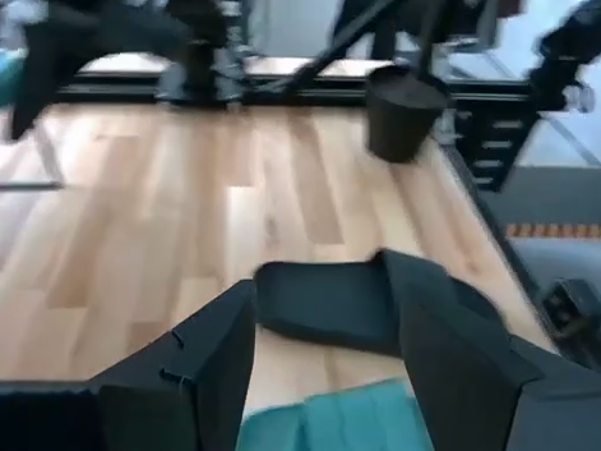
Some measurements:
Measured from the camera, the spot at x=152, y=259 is 0.446 metres away.
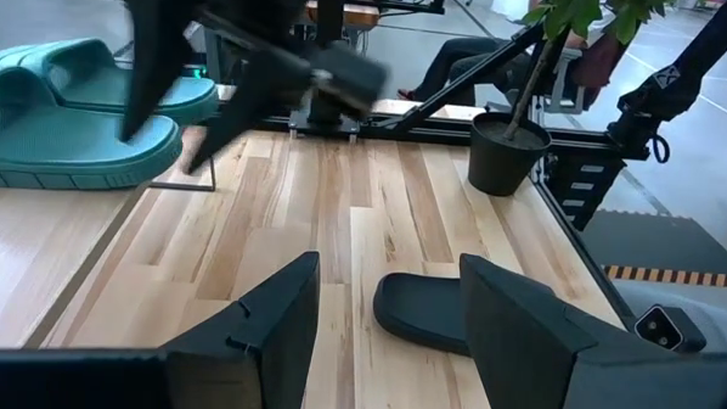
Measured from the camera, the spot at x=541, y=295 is 0.078 metres away.
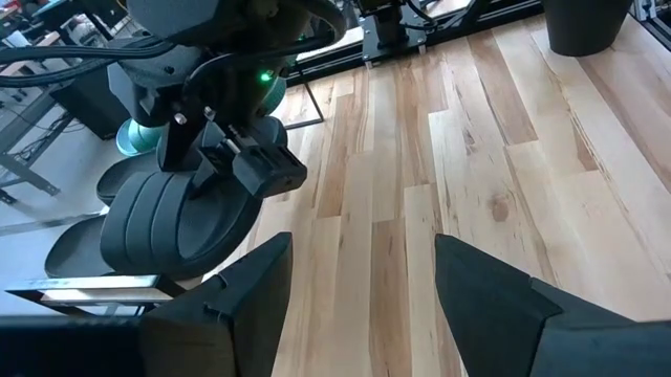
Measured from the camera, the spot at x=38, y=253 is 2.417 metres away.
